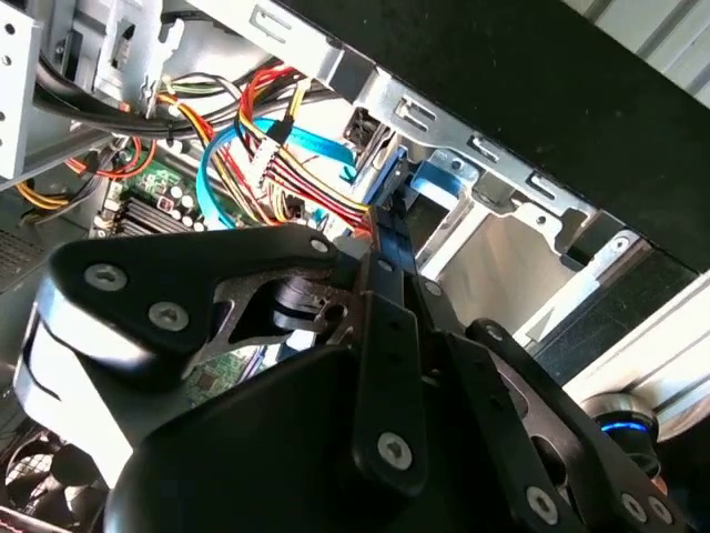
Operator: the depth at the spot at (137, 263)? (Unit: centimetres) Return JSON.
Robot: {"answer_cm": 7.8}
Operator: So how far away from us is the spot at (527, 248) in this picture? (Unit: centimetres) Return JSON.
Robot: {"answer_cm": 23.4}
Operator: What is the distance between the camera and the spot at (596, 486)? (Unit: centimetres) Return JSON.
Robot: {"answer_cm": 8.5}
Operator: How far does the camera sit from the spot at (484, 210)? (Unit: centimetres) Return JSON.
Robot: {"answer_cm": 15.9}
